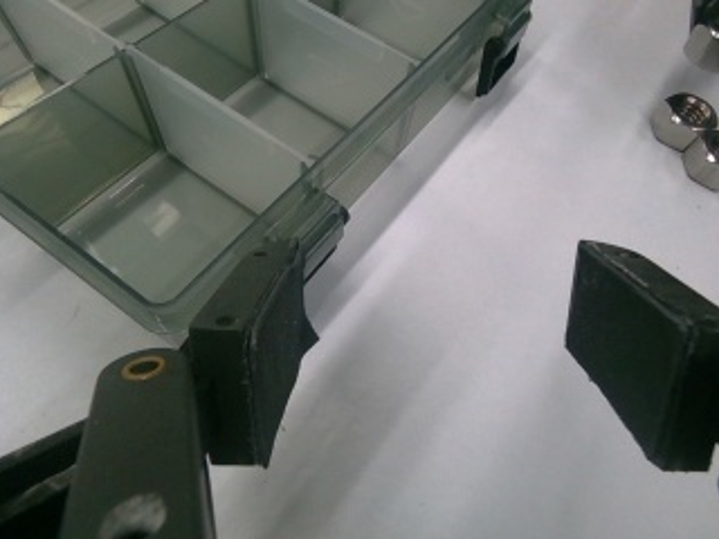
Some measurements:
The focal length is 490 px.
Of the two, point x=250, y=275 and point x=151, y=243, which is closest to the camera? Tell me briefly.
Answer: Point x=250, y=275, by the look of it.
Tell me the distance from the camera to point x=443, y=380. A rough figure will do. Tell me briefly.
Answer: Approximately 141 millimetres.
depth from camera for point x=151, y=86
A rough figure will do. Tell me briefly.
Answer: 138 millimetres from the camera.
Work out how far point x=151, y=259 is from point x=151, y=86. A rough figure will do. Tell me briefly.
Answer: 49 millimetres or so.
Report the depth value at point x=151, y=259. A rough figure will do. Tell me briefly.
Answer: Looks like 150 millimetres.
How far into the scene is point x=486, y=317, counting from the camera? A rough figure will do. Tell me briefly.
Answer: About 152 millimetres from the camera.
